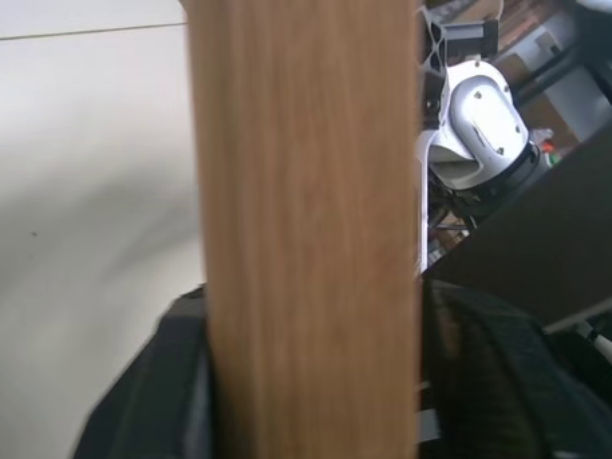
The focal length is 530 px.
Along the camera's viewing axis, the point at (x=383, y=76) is 7 cm out.
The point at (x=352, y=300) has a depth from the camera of 7 cm.
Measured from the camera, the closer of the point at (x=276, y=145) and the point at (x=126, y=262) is the point at (x=276, y=145).
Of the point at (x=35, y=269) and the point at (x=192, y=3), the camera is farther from the point at (x=35, y=269).
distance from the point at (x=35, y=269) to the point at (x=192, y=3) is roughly 25 cm
